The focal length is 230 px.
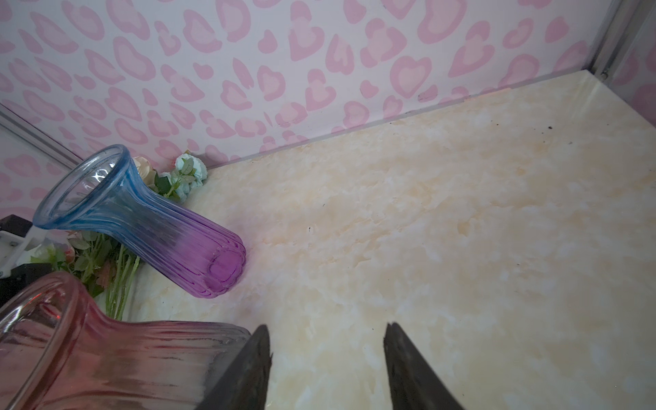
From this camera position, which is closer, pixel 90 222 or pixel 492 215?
pixel 90 222

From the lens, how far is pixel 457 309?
25.4cm

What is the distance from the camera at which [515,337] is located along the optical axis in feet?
0.737

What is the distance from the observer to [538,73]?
0.416 metres

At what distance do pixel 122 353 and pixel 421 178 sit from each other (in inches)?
15.21

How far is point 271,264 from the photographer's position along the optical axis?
1.219 ft

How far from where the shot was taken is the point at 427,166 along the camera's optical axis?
14.66 inches

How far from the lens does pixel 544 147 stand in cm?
32.2

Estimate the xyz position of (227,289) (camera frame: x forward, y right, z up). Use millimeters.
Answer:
(370, -159, -126)

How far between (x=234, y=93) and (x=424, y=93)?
38.8 cm

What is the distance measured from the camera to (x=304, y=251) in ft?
1.191

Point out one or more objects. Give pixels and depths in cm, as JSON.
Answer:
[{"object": "blue-to-purple vase", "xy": [148, 227], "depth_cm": 26.6}, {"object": "red-to-grey vase", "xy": [88, 355], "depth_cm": 14.2}]

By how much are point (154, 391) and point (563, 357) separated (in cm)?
35.3

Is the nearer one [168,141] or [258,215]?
[258,215]

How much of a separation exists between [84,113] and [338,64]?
1.992ft

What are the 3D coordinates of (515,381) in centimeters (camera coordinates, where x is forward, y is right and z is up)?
(20.9, 17.4, -14.9)

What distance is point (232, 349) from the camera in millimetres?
250

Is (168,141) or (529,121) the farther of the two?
(168,141)
